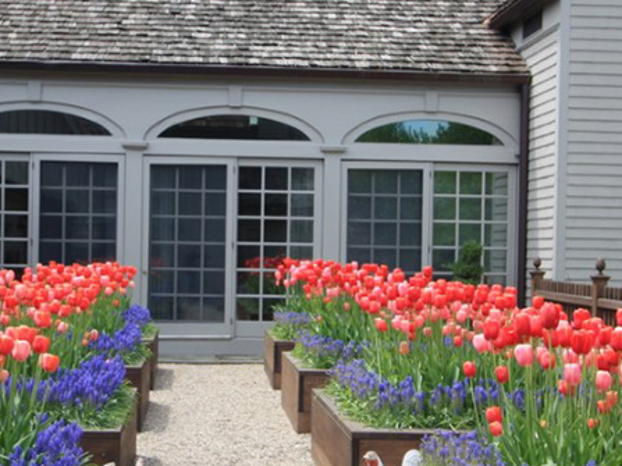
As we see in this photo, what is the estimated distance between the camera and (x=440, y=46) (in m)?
15.5

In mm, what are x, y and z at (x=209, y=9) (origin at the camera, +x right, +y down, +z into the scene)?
(-1485, -3268, 15892)

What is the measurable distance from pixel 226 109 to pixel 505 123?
12.7 ft

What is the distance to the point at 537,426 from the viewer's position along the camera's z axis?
4207 millimetres

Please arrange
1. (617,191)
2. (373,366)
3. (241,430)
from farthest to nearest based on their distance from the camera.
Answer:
(617,191) → (241,430) → (373,366)

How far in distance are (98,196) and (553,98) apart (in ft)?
20.1

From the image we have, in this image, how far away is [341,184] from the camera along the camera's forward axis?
588 inches

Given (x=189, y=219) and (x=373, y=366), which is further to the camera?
(x=189, y=219)

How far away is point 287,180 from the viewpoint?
14955 millimetres

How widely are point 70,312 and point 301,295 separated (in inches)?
187

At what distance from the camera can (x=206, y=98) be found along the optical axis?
14.8 metres

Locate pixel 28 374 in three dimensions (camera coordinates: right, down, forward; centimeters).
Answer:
(-165, 83, 624)

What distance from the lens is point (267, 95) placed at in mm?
14884

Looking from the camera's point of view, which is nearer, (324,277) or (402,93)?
(324,277)

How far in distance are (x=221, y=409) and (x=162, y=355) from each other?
15.6ft

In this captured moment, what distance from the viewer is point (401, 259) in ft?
49.6

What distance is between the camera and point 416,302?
6.62 meters

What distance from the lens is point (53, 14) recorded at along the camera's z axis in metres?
15.3

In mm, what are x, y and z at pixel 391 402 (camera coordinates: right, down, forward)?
(452, 953, 6109)

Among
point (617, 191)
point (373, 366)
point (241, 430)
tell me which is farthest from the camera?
point (617, 191)

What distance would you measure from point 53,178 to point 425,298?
908cm

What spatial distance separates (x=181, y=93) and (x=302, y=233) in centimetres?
251
